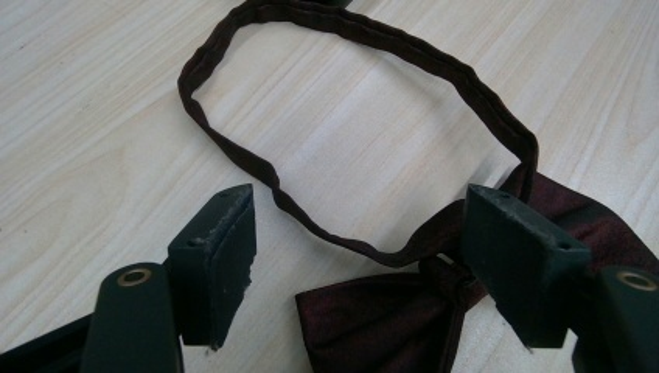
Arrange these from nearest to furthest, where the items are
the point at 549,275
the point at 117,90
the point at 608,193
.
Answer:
1. the point at 549,275
2. the point at 608,193
3. the point at 117,90

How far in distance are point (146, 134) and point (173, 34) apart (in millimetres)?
62

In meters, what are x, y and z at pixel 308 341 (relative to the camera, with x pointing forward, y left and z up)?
(0.121, 0.008, -0.055)

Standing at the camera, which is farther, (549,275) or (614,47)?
(614,47)

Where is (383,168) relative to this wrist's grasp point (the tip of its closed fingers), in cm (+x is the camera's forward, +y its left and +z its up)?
(3.6, -1.4, 1.5)

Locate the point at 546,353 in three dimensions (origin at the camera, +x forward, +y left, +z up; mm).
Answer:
(115, -74, -57)

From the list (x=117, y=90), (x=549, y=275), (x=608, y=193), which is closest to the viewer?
(x=549, y=275)

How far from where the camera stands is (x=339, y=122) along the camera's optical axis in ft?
0.521

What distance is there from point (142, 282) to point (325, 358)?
7.6 cm

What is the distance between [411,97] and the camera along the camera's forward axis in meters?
0.164

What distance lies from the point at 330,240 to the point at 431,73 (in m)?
0.099

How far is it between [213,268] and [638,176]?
0.179 metres

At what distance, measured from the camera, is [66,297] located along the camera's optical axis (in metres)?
0.130

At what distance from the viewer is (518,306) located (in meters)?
0.073

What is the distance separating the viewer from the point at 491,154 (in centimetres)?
15.2

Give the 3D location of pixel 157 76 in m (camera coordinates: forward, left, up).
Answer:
(0.169, 0.087, 0.055)

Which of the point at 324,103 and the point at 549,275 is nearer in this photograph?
the point at 549,275

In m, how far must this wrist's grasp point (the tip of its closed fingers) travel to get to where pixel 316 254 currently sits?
0.033

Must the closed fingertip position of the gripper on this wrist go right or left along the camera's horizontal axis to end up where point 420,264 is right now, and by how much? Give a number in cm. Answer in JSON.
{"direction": "right", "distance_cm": 2.1}

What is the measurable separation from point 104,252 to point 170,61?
0.099 m

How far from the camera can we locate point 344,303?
12.5 cm

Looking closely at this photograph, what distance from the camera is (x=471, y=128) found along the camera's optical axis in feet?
0.516

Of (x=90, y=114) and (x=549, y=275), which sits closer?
(x=549, y=275)

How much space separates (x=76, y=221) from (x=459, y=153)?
0.169m

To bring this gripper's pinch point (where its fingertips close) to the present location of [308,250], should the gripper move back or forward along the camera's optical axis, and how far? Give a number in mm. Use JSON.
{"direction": "forward", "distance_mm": 23}

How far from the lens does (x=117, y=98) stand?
0.165 metres

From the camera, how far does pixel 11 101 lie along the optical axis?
0.165 metres
